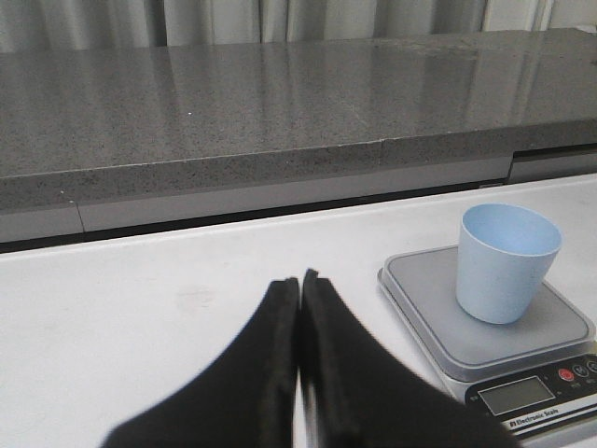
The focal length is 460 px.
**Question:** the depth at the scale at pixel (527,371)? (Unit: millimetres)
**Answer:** Roughly 370 mm.

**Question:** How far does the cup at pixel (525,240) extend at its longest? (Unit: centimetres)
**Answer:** Roughly 10.0 cm.

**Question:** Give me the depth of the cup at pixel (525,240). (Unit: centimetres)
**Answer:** Roughly 39.0 cm.

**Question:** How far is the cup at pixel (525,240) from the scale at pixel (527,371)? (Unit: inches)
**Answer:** Roughly 4.1 in.

